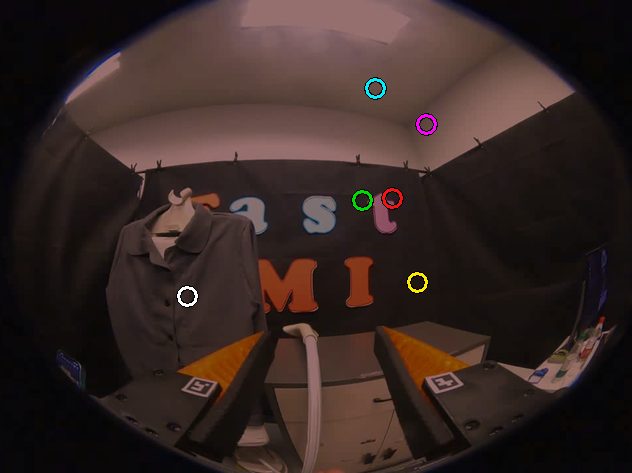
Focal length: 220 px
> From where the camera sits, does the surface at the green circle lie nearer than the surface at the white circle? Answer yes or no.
no
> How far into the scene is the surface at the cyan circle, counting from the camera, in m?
~1.68 m
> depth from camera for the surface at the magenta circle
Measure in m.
~1.90 m
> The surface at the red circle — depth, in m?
~1.45 m
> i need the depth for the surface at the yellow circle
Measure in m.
~1.27 m
